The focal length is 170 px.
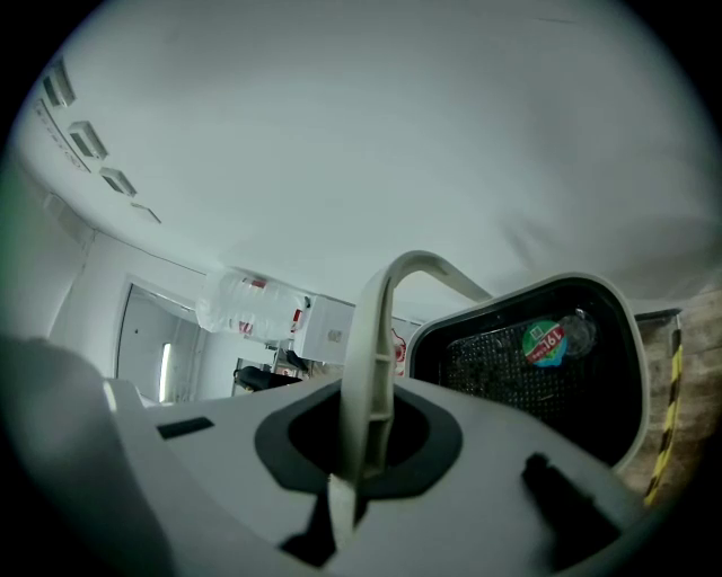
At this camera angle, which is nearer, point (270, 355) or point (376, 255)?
point (376, 255)

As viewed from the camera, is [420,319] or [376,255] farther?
[420,319]

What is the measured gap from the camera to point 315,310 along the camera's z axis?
722 mm

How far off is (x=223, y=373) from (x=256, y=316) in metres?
4.49

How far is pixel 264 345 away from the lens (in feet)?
12.61

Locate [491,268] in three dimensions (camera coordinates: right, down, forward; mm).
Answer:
(220, -33, 253)

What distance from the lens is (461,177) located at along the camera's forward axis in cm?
12.7

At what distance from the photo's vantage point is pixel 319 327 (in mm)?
718

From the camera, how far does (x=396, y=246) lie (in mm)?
264

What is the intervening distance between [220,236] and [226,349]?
4.61m

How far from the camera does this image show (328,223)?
0.24 meters

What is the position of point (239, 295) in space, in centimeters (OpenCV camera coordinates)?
(-51.1, 3.3, 61.0)

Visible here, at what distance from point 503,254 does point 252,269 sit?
0.76 m

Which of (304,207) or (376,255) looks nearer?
(304,207)

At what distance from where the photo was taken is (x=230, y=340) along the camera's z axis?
3.48 metres

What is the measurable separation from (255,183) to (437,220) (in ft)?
0.77

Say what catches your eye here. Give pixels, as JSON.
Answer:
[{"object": "container", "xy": [530, 373]}]

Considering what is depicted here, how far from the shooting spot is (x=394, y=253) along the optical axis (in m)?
0.28
